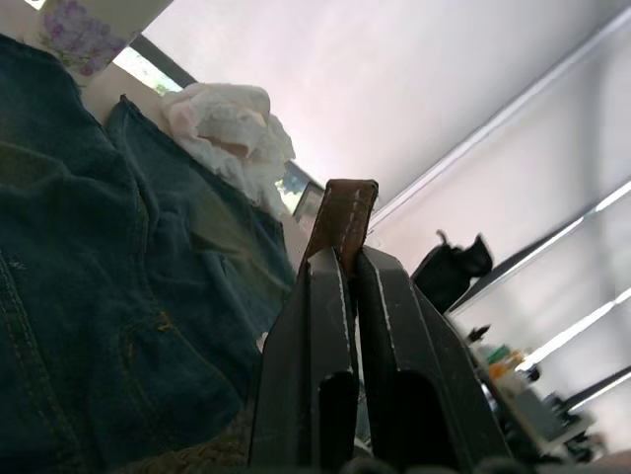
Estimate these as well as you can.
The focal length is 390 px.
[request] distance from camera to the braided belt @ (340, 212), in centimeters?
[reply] 10.5 centimeters from the camera.
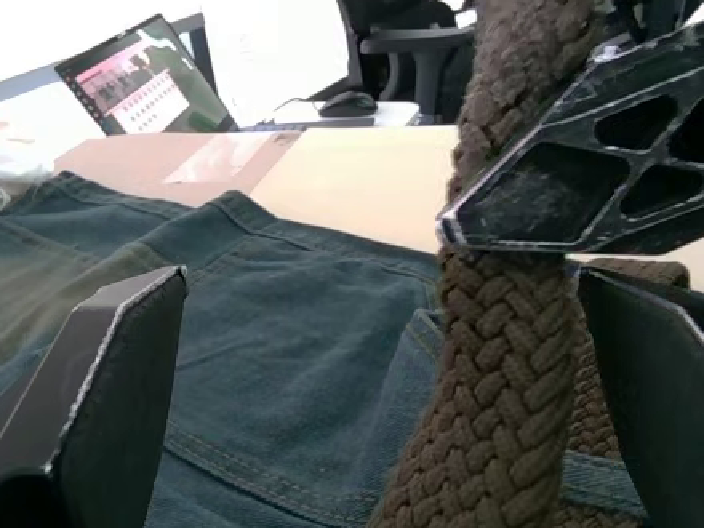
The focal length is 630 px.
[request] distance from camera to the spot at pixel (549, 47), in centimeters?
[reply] 9.2 centimeters from the camera.
